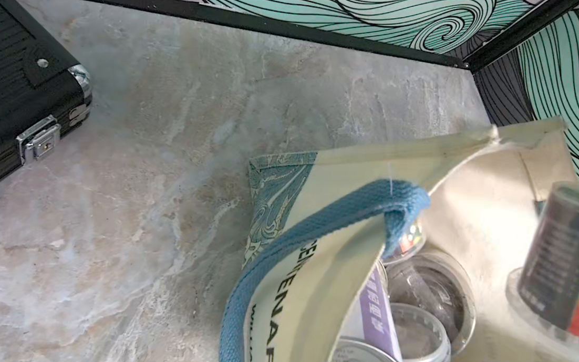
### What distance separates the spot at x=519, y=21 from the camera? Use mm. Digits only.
658

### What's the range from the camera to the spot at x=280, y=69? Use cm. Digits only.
43.7

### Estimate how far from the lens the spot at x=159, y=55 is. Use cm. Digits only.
36.0

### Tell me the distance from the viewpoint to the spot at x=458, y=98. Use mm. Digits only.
643

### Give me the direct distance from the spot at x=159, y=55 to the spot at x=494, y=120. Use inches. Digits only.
26.9

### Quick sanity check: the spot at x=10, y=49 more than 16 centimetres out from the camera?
yes

